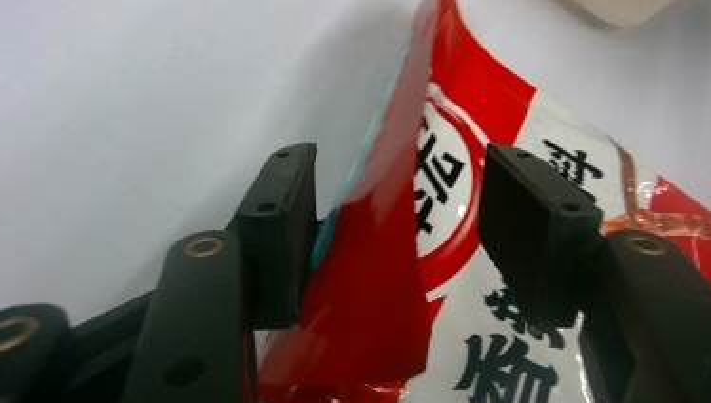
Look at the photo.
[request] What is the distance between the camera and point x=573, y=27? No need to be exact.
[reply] It's 20 cm away.
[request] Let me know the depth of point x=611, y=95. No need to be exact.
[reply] Estimated at 19 cm.
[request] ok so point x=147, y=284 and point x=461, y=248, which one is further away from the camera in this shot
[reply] It would be point x=461, y=248.
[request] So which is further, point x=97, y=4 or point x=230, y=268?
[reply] That's point x=97, y=4.
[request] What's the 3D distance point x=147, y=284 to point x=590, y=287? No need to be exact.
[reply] ~10 cm
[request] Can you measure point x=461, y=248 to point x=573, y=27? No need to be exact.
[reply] Roughly 15 cm in a straight line.
